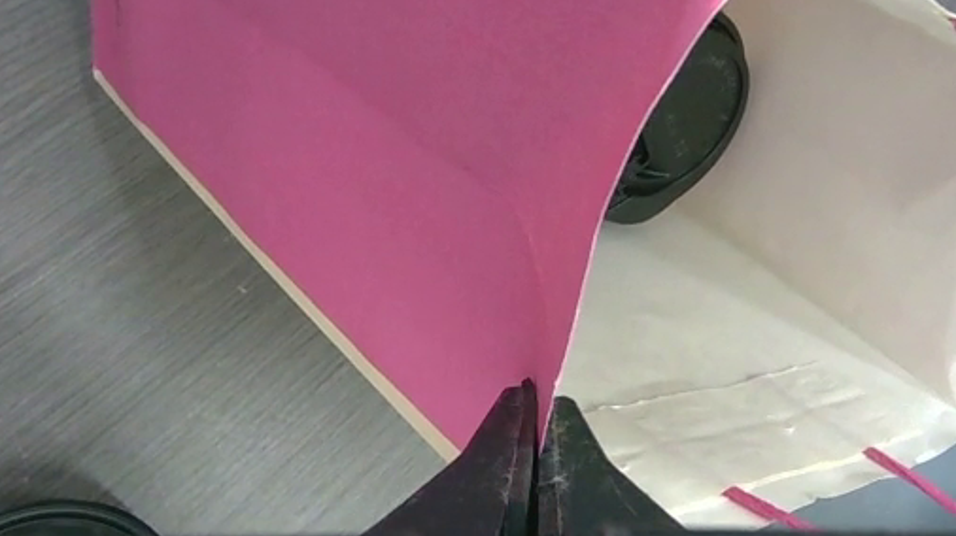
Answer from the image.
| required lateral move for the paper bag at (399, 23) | left |
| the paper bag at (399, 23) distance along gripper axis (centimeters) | 5.6 |
